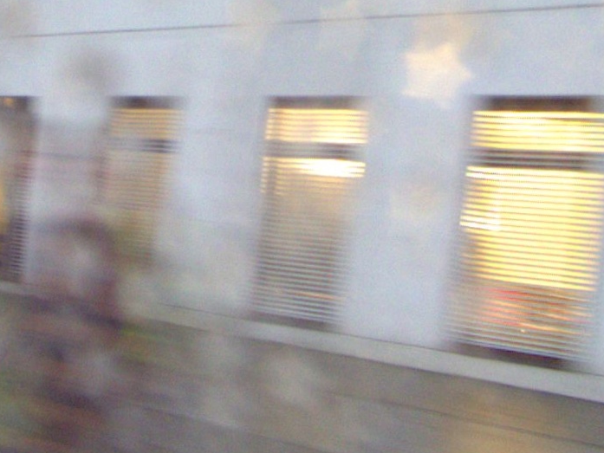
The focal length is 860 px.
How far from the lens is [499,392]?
32.0 feet

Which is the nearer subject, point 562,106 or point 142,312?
point 142,312

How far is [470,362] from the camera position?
34.8 feet

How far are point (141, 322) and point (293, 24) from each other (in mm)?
895

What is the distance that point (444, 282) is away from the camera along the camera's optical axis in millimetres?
10775

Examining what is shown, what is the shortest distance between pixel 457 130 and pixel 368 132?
3.48ft

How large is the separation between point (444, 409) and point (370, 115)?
4211mm

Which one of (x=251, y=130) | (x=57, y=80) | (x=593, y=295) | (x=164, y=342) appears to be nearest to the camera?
(x=164, y=342)

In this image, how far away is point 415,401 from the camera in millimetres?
8587

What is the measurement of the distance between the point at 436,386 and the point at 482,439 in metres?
2.51

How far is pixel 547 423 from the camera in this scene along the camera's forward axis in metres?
8.39

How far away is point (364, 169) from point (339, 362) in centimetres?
238

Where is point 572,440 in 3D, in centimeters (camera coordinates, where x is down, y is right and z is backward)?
(174, 220, -787)

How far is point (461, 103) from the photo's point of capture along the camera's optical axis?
10886mm

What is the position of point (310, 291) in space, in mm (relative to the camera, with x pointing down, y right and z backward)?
(161, 14, -2237)

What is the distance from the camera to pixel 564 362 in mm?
10498

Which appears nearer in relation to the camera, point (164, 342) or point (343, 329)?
point (164, 342)

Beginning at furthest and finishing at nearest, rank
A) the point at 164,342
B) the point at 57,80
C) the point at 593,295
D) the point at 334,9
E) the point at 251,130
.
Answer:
the point at 57,80, the point at 251,130, the point at 593,295, the point at 164,342, the point at 334,9

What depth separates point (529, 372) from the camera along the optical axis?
34.0 feet

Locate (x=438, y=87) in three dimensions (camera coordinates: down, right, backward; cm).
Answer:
(-160, 157, -1101)

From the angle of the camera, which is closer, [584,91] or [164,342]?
[164,342]

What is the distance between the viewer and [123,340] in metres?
2.46

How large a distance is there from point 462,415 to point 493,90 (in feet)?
13.7
